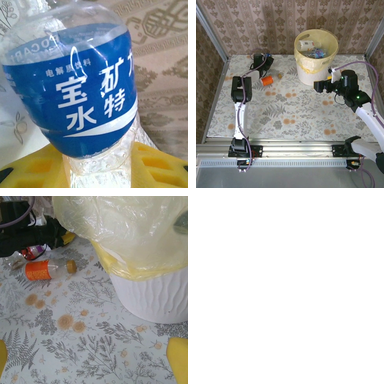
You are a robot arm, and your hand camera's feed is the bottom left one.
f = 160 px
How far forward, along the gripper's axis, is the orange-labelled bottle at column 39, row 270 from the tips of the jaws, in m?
0.385 m
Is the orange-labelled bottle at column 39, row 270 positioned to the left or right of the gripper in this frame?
left
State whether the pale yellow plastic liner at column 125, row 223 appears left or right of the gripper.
right
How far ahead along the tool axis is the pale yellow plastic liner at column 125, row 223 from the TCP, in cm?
7.3 cm
